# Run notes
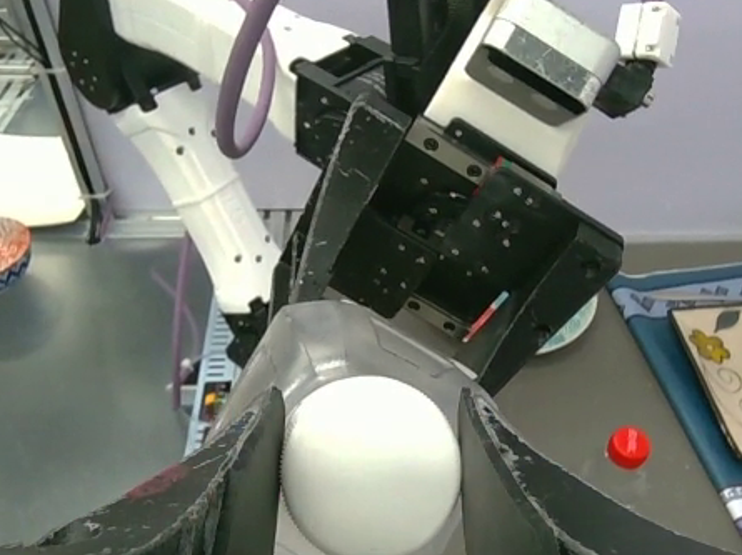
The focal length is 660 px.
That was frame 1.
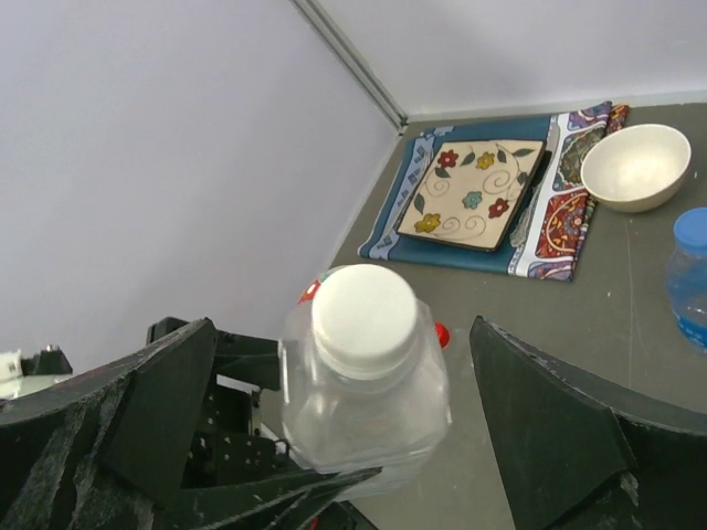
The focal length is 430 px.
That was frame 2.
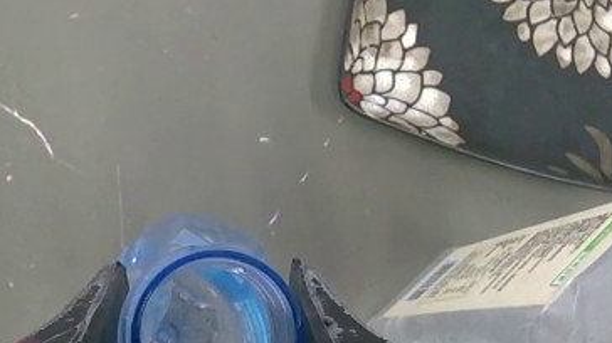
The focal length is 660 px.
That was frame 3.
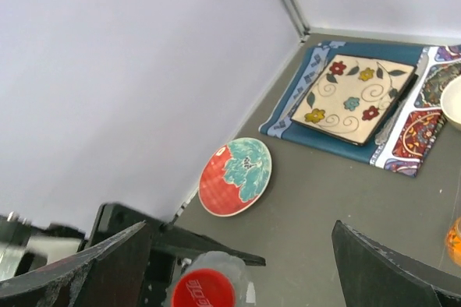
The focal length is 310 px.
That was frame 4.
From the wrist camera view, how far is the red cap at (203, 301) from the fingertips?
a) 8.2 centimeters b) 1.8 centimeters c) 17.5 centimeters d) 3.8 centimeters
d)
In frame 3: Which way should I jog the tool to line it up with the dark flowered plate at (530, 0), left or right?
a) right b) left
a)
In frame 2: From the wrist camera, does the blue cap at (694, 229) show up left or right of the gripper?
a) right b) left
a)
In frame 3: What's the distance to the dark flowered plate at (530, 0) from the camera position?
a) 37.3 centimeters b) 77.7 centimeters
a)
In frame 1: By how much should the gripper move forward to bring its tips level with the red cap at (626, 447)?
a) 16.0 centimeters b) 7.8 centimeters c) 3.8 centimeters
a)
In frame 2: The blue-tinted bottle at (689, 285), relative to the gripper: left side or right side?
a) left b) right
b)
